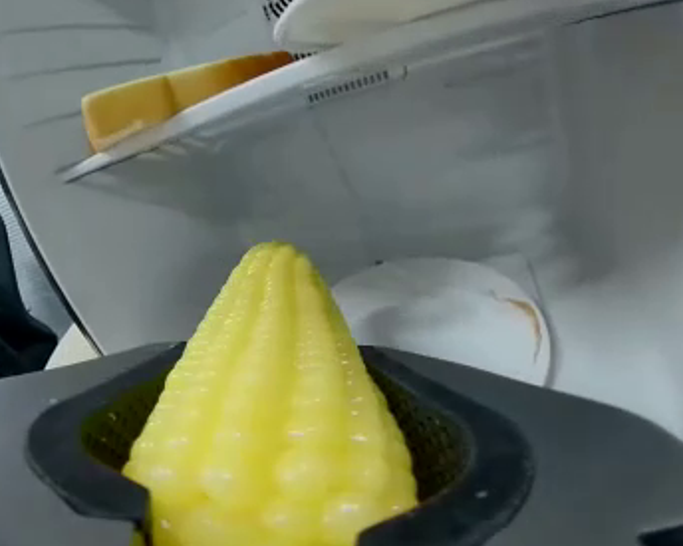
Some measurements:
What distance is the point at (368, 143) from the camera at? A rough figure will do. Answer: 25 centimeters.
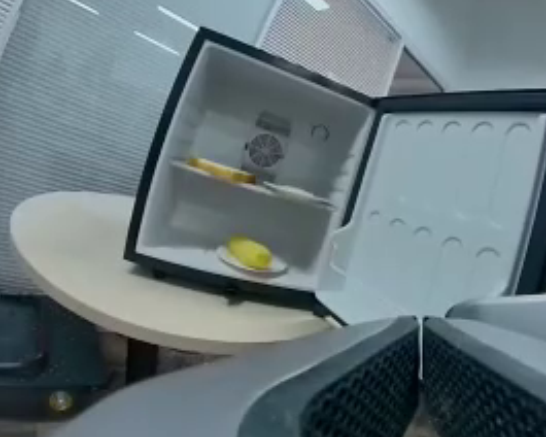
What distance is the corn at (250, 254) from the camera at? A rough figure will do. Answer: 66 centimeters.
